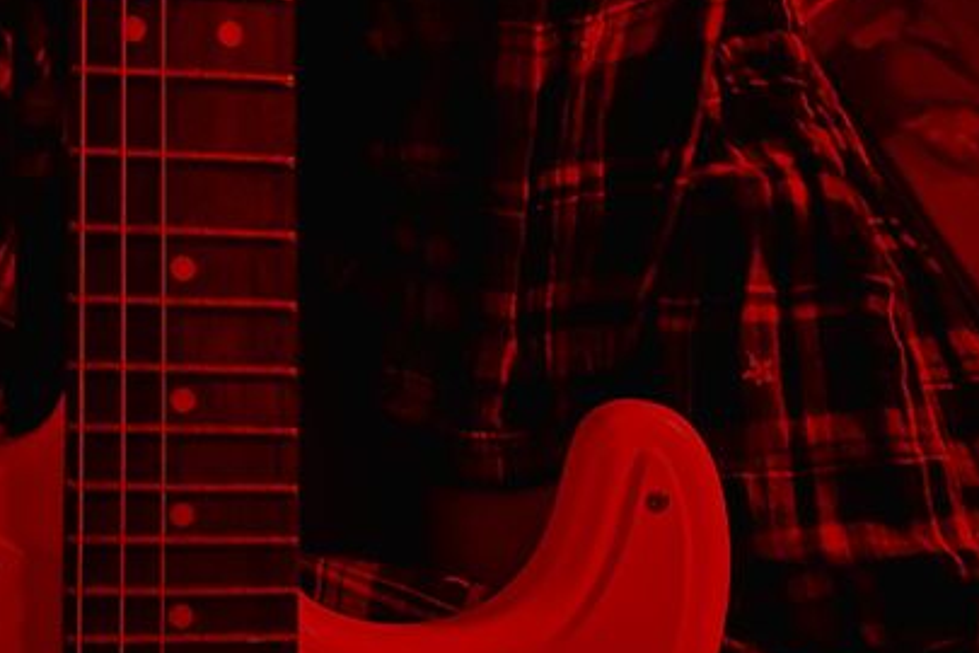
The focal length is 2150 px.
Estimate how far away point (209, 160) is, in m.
0.513
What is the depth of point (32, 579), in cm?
50.0
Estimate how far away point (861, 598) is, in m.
0.670
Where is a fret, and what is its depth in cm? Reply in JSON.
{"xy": [180, 642], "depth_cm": 50.9}
